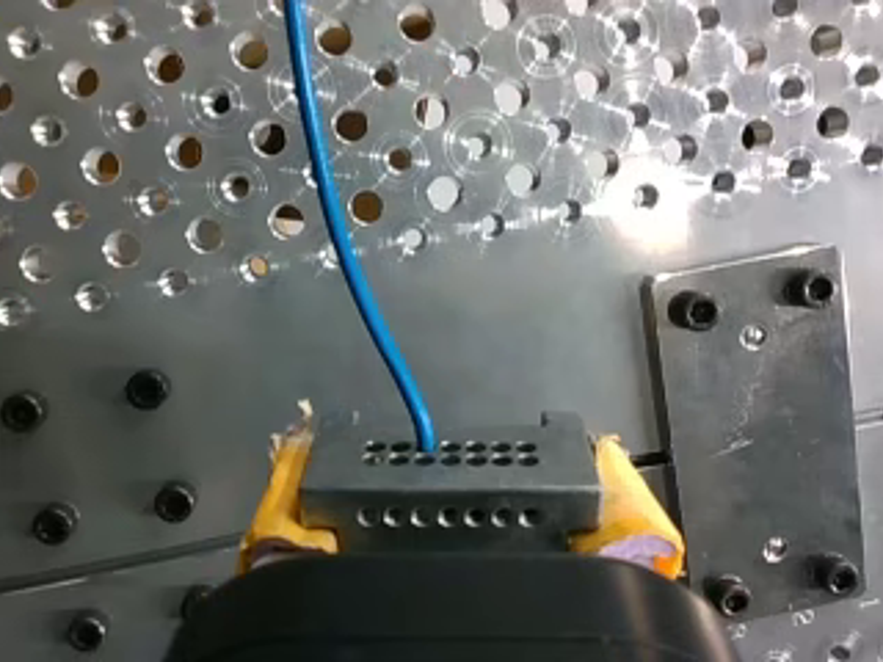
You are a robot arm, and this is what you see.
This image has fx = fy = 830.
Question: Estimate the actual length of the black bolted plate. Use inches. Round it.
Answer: 4 inches.

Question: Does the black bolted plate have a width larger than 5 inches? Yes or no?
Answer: No.

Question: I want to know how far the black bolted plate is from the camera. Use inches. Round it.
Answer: 9 inches.

